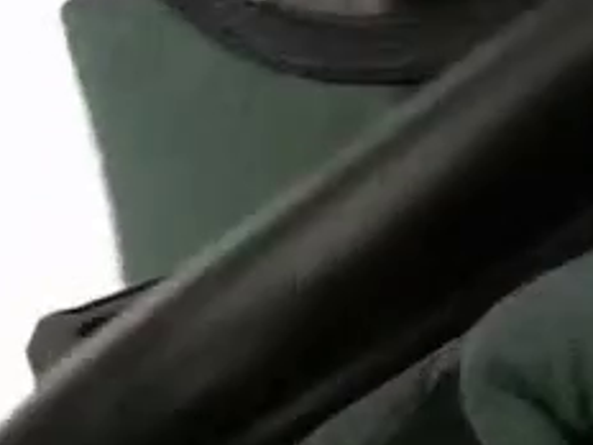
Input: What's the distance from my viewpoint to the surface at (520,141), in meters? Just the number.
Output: 0.063
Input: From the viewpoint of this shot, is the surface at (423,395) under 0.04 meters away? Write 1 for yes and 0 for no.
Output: 0
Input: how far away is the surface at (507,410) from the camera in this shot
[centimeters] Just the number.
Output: 8.2
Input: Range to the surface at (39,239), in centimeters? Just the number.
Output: 26.9
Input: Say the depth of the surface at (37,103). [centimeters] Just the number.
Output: 27.3
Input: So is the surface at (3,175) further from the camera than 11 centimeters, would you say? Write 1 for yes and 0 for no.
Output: 1
